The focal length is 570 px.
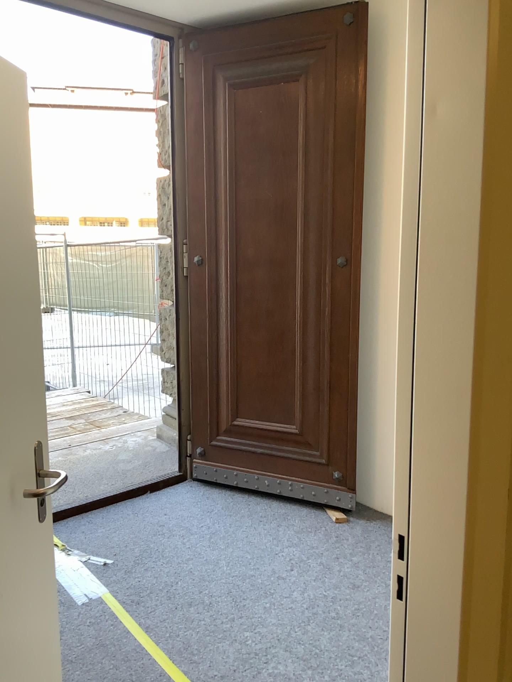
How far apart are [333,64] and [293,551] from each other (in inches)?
103

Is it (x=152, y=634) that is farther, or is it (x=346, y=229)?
(x=346, y=229)

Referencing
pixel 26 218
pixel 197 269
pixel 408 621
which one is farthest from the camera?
pixel 197 269

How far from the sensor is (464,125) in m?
0.86

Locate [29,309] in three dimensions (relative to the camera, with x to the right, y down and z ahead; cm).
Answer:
(-54, -6, 135)

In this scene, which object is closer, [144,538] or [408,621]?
[408,621]

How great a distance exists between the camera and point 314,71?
3.12 meters

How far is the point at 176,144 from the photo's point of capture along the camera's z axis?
3.57 meters

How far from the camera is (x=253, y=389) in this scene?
3564mm

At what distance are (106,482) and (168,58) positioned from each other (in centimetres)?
274

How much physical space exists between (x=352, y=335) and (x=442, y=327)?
7.71 feet

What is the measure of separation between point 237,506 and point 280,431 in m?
0.53

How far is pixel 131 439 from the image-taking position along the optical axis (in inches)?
182

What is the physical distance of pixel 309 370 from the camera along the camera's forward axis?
3352 mm

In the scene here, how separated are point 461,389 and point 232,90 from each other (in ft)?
9.65

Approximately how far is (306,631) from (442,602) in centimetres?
159

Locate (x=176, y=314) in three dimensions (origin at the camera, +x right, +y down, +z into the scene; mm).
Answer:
(-526, -128, 3779)

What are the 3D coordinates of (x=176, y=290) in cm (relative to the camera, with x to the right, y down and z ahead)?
(-52, -29, 374)

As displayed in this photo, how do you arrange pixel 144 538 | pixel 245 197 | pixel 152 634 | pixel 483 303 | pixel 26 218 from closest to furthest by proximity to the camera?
pixel 483 303 < pixel 26 218 < pixel 152 634 < pixel 144 538 < pixel 245 197

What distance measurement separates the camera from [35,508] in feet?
4.62

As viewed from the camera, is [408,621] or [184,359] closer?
[408,621]

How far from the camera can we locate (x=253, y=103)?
10.9ft

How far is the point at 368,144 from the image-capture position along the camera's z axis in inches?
129
